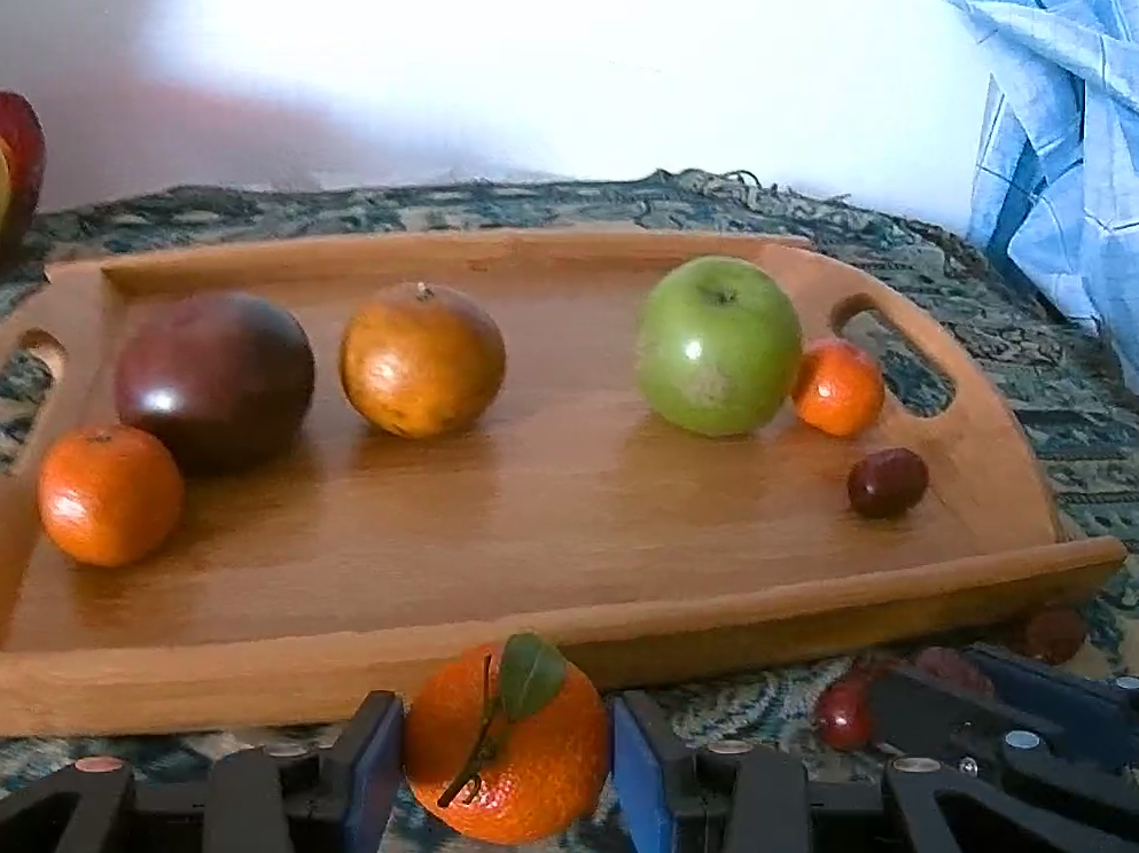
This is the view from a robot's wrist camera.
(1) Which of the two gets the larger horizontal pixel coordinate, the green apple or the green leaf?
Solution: The green apple
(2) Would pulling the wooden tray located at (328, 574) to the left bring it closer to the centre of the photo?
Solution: No
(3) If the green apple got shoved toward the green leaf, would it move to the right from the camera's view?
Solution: No
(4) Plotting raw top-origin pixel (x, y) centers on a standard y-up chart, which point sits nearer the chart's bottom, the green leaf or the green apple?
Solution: The green apple
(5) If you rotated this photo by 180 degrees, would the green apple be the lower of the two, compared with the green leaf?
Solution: Yes
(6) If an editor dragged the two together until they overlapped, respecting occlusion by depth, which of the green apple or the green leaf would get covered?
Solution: The green apple
